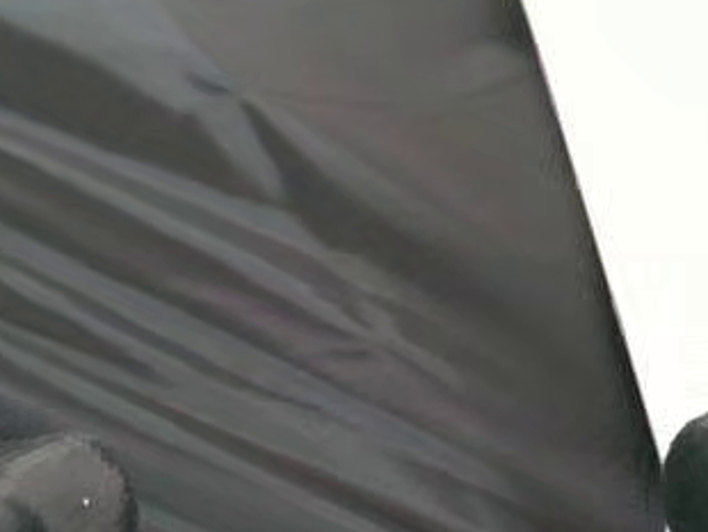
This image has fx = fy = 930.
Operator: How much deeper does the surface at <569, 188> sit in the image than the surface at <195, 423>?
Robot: 6.7 cm
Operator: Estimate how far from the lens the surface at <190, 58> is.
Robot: 32.9 cm
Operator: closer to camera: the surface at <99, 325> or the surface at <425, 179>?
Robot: The surface at <99, 325>
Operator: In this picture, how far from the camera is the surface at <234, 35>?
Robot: 34.2 cm
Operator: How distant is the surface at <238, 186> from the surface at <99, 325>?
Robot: 6.5 cm
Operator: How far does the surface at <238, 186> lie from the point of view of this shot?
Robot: 28.1 cm
